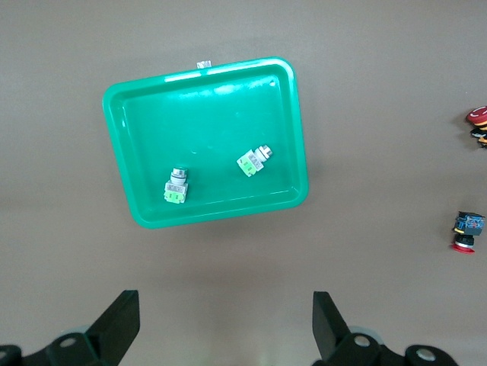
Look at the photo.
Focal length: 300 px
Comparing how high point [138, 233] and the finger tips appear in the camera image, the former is higher.
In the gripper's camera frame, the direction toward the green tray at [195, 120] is up.
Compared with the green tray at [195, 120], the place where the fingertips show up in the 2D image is lower.
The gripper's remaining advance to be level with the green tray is 384 millimeters.
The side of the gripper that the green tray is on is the left.
